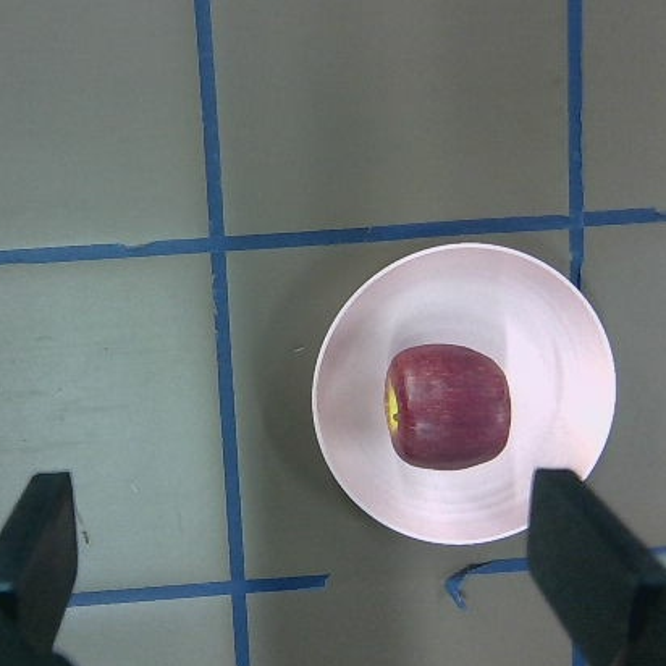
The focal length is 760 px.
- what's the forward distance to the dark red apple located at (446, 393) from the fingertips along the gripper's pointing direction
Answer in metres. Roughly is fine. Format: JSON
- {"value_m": 0.27}
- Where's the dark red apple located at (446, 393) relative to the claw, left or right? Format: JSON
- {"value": "right"}
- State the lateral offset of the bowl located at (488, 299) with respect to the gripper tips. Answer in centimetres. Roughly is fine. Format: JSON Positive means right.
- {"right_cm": 14}
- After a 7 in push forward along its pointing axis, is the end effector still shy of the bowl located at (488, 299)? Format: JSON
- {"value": true}
